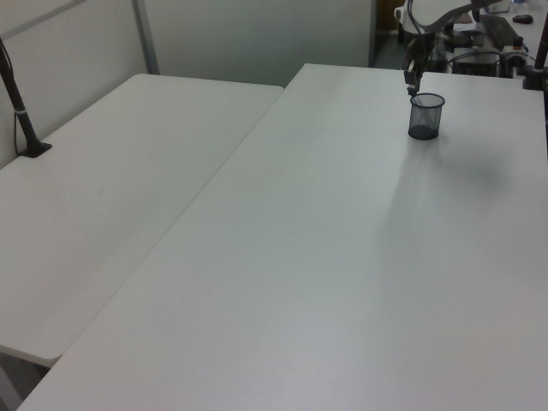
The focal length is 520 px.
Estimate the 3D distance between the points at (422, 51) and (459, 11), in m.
0.23
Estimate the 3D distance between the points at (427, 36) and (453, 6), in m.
0.21
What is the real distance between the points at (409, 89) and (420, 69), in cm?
6.4
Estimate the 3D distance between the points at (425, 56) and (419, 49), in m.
0.06
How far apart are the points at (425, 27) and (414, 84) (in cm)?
22.8
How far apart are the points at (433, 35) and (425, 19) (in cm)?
18.1
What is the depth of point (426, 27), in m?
1.12
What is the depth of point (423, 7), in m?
1.09
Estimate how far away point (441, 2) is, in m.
1.07
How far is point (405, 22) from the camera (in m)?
1.26
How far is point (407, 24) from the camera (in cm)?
125.4
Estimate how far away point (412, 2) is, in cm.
111.8
